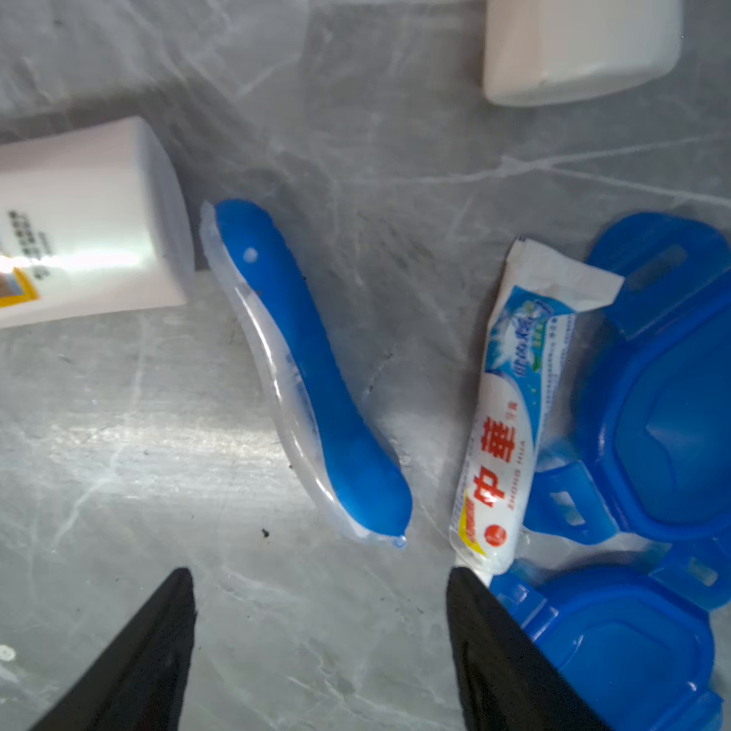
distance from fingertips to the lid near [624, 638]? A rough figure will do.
13 cm
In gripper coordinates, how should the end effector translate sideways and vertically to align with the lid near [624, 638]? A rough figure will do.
right by 11 cm, then down by 7 cm
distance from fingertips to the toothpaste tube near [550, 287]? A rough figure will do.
9 cm
